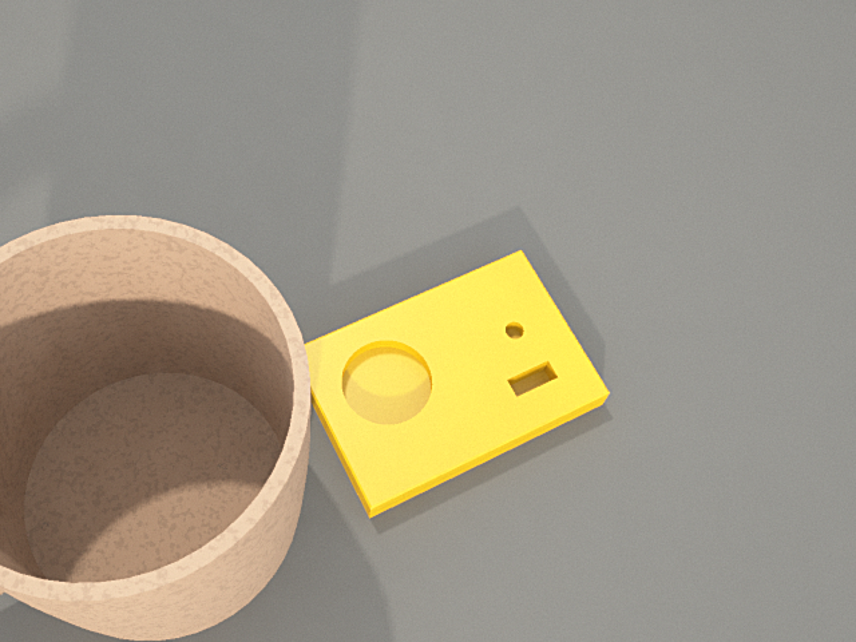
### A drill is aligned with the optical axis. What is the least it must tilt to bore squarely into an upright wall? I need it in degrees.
65

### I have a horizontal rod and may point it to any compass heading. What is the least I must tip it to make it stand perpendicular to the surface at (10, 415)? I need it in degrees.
4

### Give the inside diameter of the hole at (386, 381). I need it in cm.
2.2

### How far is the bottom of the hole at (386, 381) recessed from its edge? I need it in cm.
0.4

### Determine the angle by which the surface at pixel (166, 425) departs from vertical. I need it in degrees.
90

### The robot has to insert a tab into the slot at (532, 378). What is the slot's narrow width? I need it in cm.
0.5

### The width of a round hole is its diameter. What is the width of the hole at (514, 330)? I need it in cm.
0.5

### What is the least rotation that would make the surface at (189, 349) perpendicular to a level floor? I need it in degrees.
4

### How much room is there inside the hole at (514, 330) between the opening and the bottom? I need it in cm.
0.4

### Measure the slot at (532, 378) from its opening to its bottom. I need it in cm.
0.6

